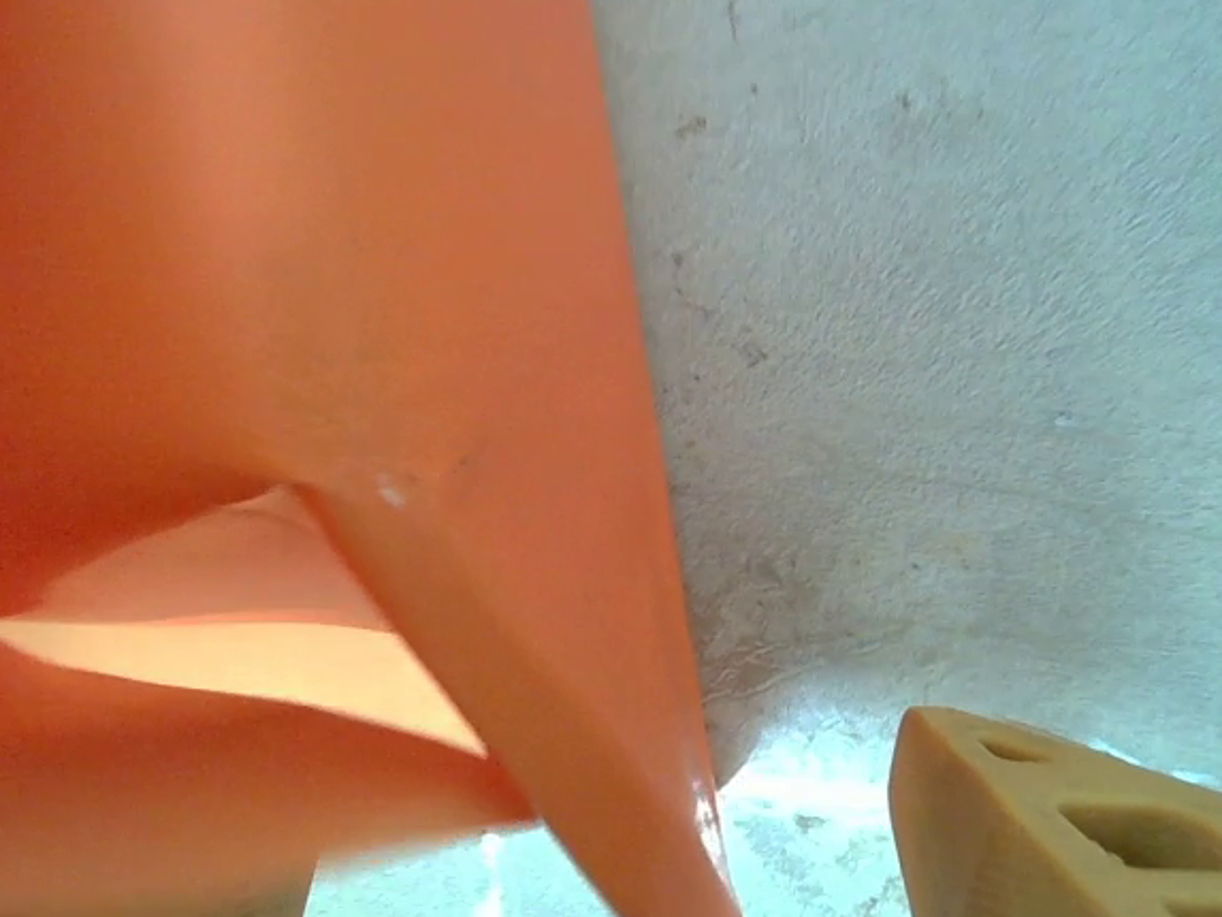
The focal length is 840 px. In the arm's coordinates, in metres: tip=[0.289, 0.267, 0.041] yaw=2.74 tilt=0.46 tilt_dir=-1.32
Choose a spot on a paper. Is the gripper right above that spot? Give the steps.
Paper: at (291, 216)
Going straight down, the gripper lands at: (669, 659)
Error right in the picture ≈ -0.059 m
Error up in the picture ≈ 0.065 m
Picture right, in the arm's axes = (cos(yaw), sin(yaw)) = (cos(2.74), sin(2.74)) = (-0.920, 0.391)
Picture up, in the arm's axes = (-sin(yaw), cos(yaw)) = (-0.391, -0.920)
Move = error right * picture right + error up * picture up = -0.059 * (-0.920, 0.391) + 0.065 * (-0.391, -0.920) = (0.029, -0.083) m
New position = tip + move = (0.289, 0.267) + (0.029, -0.083) = (0.318, 0.184) m
Distance to move = sqrt(0.029^2 + (-0.083)^2) = 0.088 m
Lined up (within 0.02 m)? 0.088 >= 0.02, so no
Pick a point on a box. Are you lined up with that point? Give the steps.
Box: at (184, 653)
Going straight down, the gripper lands at: (669, 659)
Error right in the picture ≈ -0.085 m
Error up in the picture ≈ -0.007 m
Picture right, in the arm's axes = (cos(yaw), sin(yaw)) = (cos(2.74), sin(2.74)) = (-0.920, 0.391)
Picture up, in the arm's axes = (-sin(yaw), cos(yaw)) = (-0.391, -0.920)
Move = error right * picture right + error up * picture up = -0.085 * (-0.920, 0.391) + (-0.007) * (-0.391, -0.920) = (0.081, -0.027) m
New position = tip + move = (0.289, 0.267) + (0.081, -0.027) = (0.370, 0.240) m
Distance to move = sqrt(0.081^2 + (-0.027)^2) = 0.085 m
Lined up (within 0.02 m)? 0.085 >= 0.02, so no
